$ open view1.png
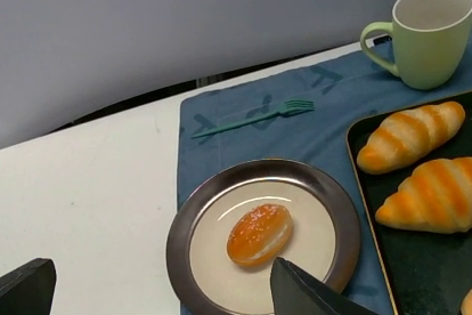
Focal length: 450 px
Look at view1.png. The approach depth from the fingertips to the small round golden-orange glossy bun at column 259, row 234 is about 21.6 cm.
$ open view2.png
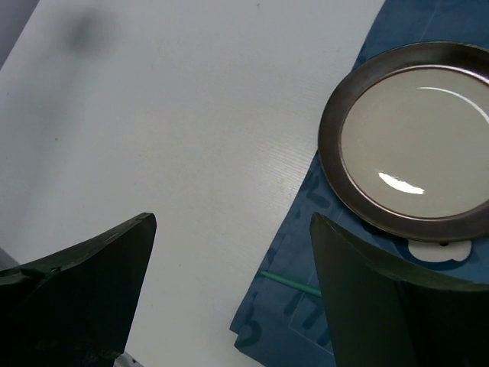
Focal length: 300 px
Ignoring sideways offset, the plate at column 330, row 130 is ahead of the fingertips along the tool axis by 19.5 cm.
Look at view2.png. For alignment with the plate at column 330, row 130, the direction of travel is right.
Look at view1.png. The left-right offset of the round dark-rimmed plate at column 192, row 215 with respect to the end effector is 1.9 cm right.
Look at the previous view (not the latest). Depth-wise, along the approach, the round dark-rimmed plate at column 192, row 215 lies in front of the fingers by 28.3 cm.
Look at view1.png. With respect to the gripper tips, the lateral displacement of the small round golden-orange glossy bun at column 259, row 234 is 9.1 cm right.
